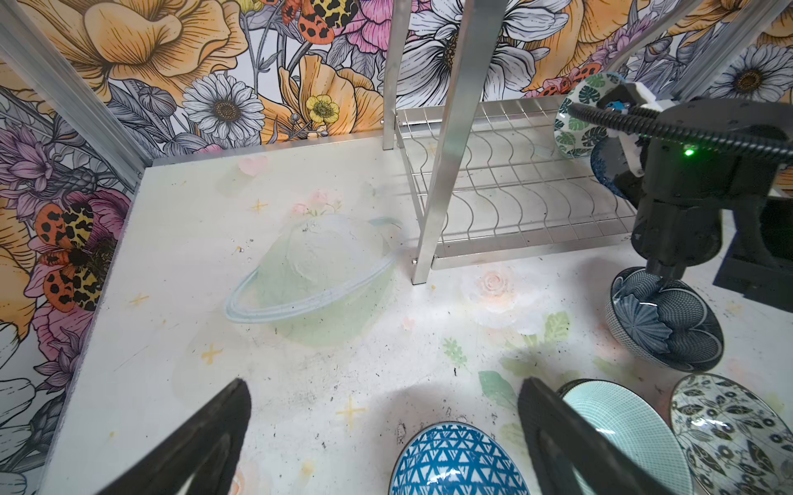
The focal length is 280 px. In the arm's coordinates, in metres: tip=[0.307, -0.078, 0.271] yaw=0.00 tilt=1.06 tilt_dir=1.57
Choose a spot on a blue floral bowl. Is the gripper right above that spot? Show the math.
Blue floral bowl: pixel (662, 320)
Going straight down, the gripper lands at: (383, 428)
Gap right in the image ≈ 0.357 m
Gap up in the image ≈ 0.106 m
Image right, in the arm's axes = (cos(yaw), sin(yaw)) = (cos(0.00), sin(0.00)) = (1.000, 0.000)
Image up, in the arm's axes = (-sin(yaw), cos(yaw)) = (0.000, 1.000)
Move = gap right × image right + gap up × image up = 0.357 × (1.000, 0.000) + 0.106 × (0.000, 1.000) = (0.357, 0.106) m
Goal = tip + move = (0.307, -0.078) + (0.357, 0.106) = (0.664, 0.028) m
Length of the move = √(0.357² + 0.106²) = 0.372 m
Lined up (within 0.02 m)? 0.372 ≥ 0.02, so no
